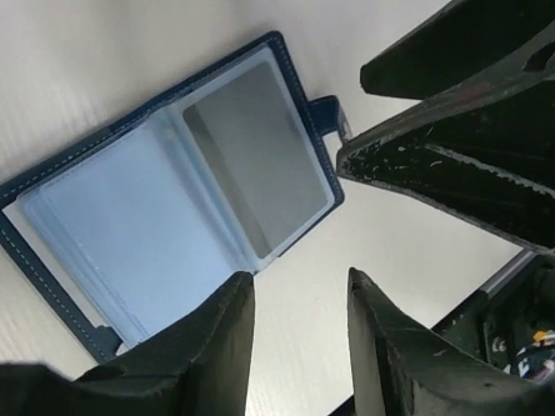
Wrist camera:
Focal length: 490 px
The table near 40,20 sits 187 mm from the camera.
The plain grey card near 259,158 sits 245 mm from the camera.
The card holder near 103,208 sits 200 mm from the camera.
The point at 91,221 sits 199 mm from the camera.
